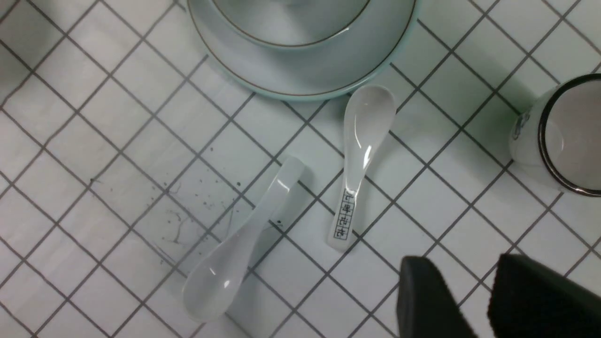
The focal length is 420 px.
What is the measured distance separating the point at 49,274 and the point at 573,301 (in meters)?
0.381

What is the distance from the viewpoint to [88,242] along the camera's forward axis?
0.351m

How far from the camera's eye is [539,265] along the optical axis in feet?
0.329

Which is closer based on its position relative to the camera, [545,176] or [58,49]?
[545,176]

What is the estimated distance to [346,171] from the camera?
342 millimetres

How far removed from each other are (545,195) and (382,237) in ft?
0.446

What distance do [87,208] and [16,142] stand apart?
3.12 inches

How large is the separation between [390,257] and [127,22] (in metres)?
0.289

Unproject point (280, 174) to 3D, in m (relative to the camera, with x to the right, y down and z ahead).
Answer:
(-0.024, -0.002, 0.348)

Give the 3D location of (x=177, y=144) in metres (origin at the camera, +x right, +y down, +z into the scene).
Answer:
(-0.108, -0.026, 0.350)

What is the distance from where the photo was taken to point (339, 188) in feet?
1.146

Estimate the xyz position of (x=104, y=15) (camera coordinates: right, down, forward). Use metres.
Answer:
(-0.167, -0.132, 0.349)

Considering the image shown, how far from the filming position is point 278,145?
1.147 ft

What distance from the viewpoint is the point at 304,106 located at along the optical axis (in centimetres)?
34.9

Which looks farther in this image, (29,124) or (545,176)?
(29,124)

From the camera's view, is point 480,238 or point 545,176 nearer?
point 545,176

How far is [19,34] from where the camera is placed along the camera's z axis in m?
0.350

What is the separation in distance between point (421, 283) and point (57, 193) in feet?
1.135

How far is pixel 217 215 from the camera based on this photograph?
35.1 cm

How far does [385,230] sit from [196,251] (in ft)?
0.514

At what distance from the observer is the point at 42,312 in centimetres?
35.2
